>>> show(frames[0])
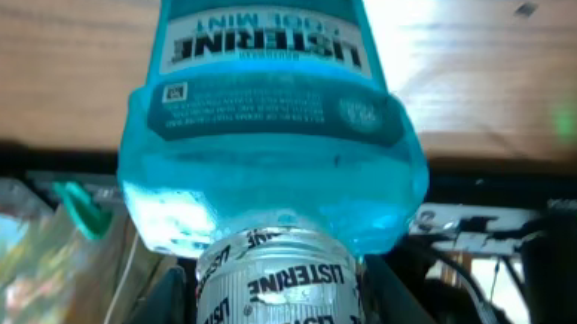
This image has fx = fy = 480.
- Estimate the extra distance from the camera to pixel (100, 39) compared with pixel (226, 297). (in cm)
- about 18.5 centimetres
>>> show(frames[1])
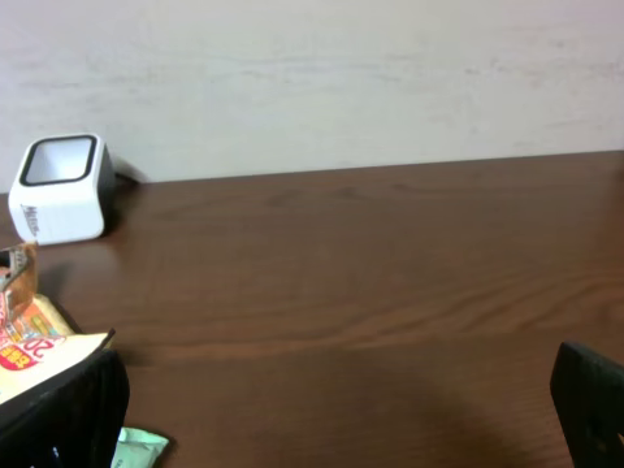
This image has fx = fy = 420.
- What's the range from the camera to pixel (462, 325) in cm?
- about 33.2 centimetres
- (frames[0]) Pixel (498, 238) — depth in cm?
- about 34.5 centimetres
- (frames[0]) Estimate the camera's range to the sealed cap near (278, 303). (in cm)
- about 7.4 centimetres
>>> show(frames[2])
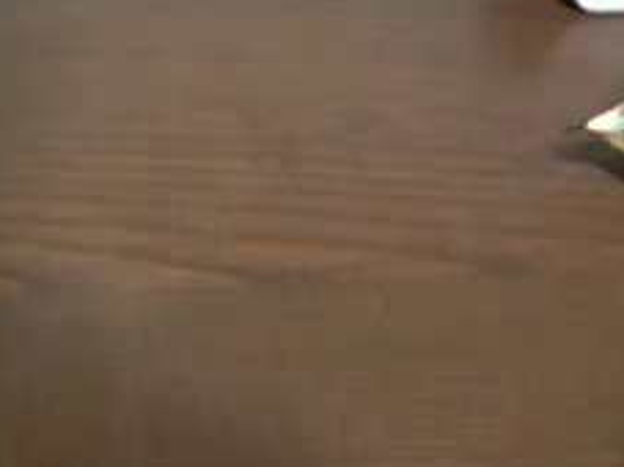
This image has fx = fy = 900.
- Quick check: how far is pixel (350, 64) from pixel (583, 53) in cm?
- about 12.4 centimetres
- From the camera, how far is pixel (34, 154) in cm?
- about 35.3 centimetres
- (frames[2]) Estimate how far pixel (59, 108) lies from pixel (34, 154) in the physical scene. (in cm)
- about 3.3 centimetres
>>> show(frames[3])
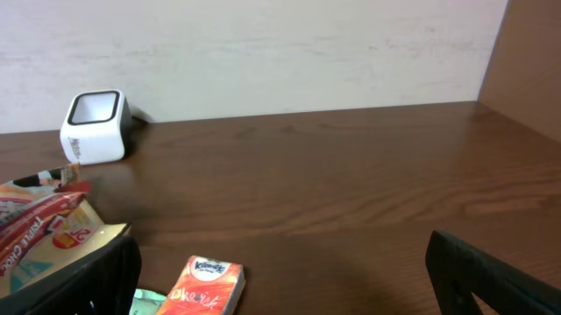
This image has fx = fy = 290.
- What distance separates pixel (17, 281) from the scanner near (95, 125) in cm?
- about 26.7 centimetres
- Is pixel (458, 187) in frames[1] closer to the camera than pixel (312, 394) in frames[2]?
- no
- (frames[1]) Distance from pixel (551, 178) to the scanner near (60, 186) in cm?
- about 60.3 centimetres
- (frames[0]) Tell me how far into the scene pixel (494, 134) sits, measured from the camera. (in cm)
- about 29.2 centimetres
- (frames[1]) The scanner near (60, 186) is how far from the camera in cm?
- about 45.2 centimetres
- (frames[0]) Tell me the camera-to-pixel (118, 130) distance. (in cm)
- about 34.3 centimetres
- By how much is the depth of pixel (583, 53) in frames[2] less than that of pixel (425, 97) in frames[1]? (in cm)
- 12.2 centimetres
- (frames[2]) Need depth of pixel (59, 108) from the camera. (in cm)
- about 37.7 centimetres
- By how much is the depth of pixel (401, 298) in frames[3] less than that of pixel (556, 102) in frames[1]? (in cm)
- 33.5 centimetres
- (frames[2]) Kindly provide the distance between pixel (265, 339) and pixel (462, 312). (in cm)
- about 7.0 centimetres
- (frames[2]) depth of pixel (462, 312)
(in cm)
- about 31.3 centimetres
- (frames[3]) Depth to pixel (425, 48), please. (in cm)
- about 57.9 centimetres
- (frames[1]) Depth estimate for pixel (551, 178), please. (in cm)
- about 56.0 centimetres
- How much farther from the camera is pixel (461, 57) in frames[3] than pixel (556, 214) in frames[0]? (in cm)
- 29.5 centimetres
